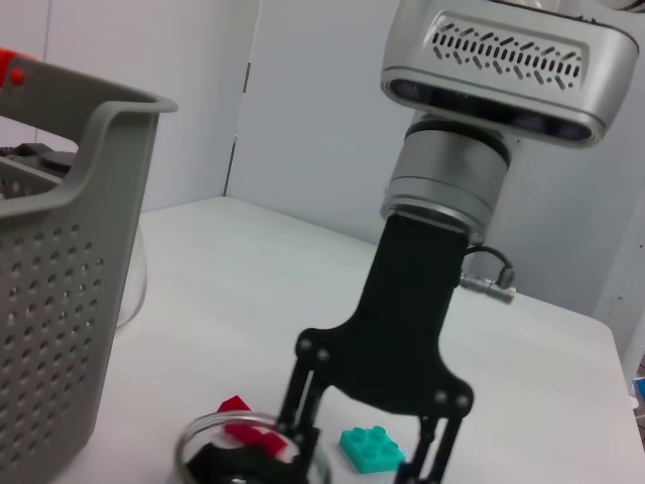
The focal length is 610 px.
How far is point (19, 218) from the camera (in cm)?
22.6
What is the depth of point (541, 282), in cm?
90.0
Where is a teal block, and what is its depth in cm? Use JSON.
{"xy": [373, 453], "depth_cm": 38.8}
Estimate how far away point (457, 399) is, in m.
0.274
